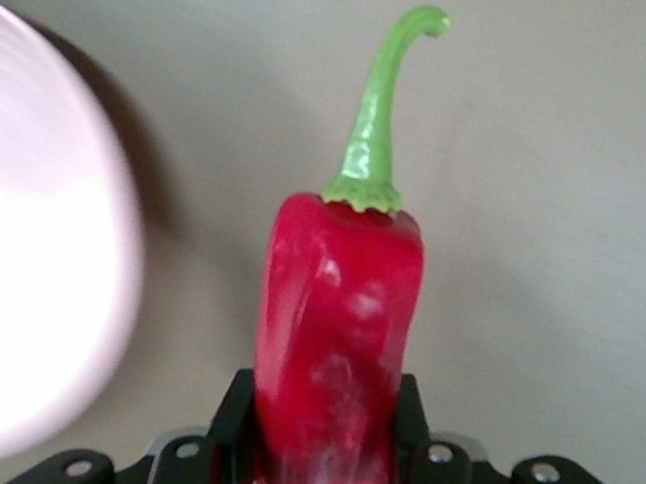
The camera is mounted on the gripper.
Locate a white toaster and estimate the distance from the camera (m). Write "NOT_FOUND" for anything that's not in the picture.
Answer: NOT_FOUND
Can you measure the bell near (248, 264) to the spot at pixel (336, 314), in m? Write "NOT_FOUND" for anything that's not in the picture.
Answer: NOT_FOUND
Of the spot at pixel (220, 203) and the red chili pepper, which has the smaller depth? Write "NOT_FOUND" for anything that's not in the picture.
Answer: the red chili pepper
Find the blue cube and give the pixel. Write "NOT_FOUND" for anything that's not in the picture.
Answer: NOT_FOUND
